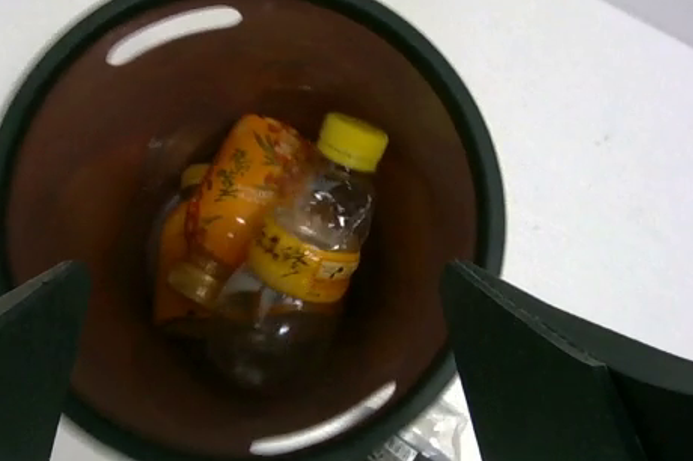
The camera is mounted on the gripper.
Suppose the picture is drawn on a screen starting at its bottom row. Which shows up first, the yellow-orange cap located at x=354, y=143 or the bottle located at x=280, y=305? the bottle
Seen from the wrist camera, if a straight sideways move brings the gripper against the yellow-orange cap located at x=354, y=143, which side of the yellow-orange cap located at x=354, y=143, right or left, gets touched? left
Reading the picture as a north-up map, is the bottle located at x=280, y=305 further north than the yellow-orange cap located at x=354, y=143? no
